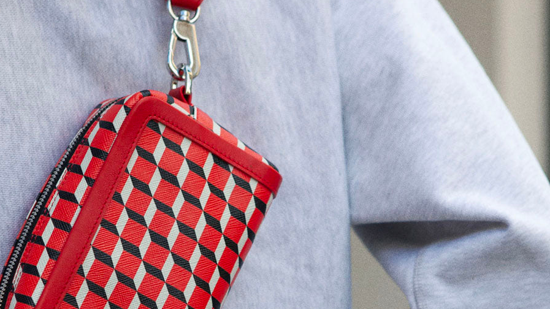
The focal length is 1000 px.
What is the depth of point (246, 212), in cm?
58.9
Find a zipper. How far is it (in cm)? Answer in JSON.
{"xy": [15, 259], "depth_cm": 53.5}
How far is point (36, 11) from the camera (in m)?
0.571
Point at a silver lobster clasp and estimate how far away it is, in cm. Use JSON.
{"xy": [191, 46], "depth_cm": 61.3}
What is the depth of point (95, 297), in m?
0.536
